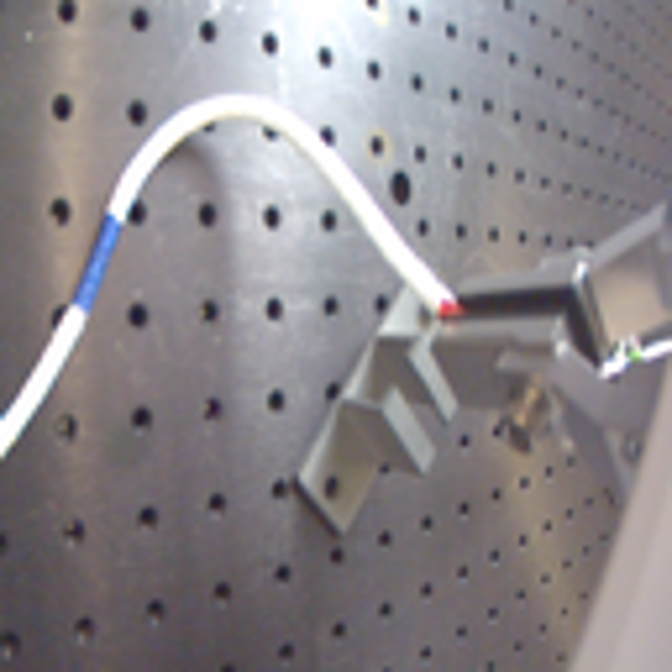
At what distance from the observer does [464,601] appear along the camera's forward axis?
25.9 cm

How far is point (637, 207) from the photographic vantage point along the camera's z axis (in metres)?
0.371

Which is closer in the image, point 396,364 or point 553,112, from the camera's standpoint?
point 396,364

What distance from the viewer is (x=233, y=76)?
0.599ft

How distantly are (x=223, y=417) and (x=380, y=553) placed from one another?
85 millimetres

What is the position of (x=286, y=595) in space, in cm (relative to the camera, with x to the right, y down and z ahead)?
(-2.1, 7.2, 19.9)

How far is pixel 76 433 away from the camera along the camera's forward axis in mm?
156

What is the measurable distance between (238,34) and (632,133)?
31.9cm

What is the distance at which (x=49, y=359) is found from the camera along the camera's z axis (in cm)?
14.4

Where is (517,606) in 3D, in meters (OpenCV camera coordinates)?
(0.099, 0.113, 0.287)

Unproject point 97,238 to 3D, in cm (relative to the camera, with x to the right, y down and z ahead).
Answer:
(-7.5, -2.3, 15.7)

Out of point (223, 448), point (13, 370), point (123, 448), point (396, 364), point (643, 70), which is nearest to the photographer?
point (13, 370)

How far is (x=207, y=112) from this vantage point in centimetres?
16.7

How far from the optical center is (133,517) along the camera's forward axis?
165 millimetres

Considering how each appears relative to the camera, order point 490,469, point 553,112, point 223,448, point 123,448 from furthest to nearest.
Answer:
1. point 553,112
2. point 490,469
3. point 223,448
4. point 123,448

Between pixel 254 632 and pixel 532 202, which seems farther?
pixel 532 202

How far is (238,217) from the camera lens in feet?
0.609

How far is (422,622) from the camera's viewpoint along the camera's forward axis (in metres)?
0.242

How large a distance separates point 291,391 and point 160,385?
0.162 feet

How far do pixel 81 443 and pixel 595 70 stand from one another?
35.1cm

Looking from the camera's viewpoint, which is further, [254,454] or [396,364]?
[396,364]

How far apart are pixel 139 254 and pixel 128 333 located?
0.019 m
